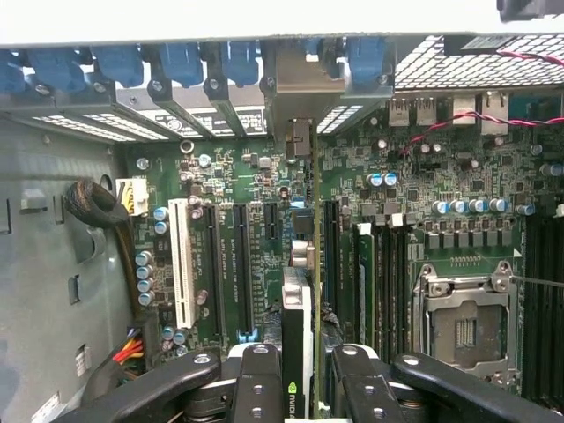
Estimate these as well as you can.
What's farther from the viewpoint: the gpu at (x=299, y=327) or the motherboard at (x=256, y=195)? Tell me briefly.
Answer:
The motherboard is more distant.
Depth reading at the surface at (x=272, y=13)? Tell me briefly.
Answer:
Roughly 0.08 m.
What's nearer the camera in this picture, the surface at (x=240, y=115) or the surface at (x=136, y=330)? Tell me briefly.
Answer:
The surface at (x=240, y=115), it seems.
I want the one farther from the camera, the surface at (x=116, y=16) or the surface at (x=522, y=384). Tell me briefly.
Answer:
My answer is the surface at (x=522, y=384).
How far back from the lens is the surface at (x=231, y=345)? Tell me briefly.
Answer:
That's 0.24 m.
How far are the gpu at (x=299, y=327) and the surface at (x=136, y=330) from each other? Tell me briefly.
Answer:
I'd say 0.14 m.
